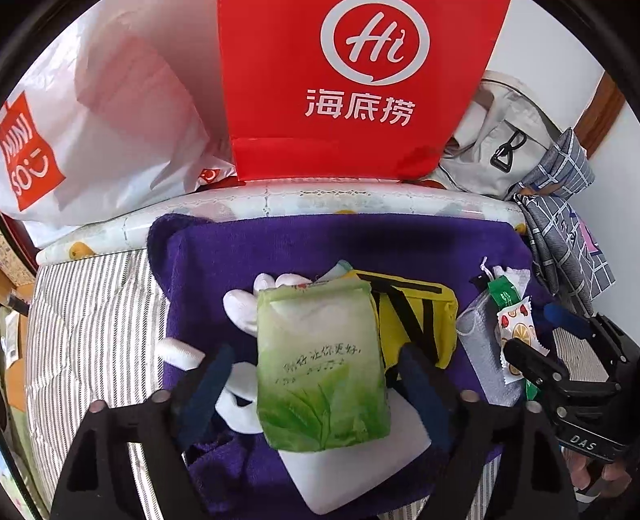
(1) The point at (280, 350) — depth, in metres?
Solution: 0.098 metres
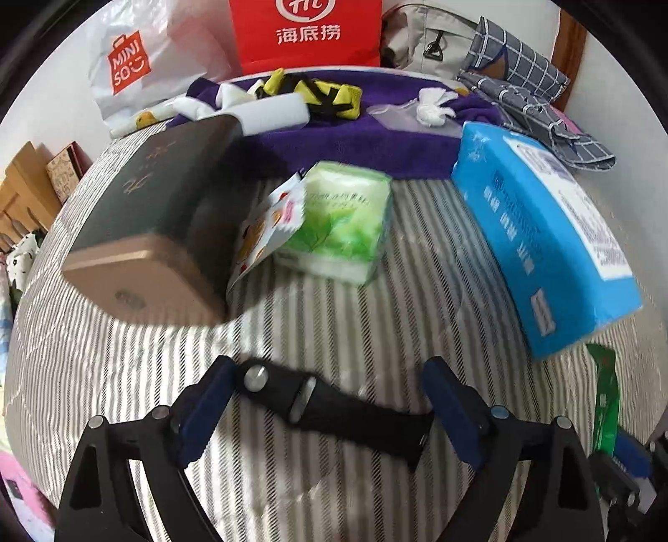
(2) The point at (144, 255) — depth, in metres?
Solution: 0.072 metres
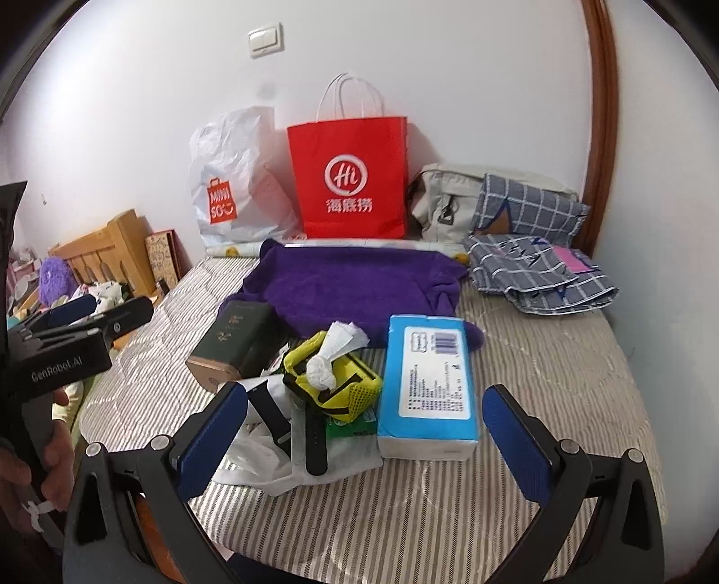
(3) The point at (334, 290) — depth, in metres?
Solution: 0.467 metres
